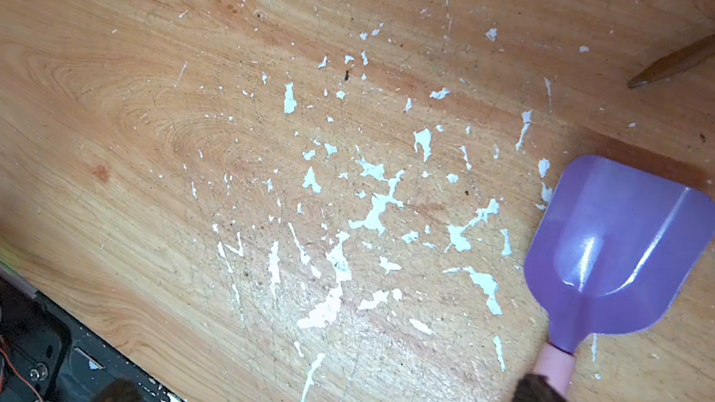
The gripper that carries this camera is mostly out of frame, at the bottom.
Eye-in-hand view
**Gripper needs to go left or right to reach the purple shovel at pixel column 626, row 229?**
right

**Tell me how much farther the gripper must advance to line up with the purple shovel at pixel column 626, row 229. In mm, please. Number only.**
123

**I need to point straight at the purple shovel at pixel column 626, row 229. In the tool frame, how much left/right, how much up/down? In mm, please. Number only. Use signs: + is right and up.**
159, -42

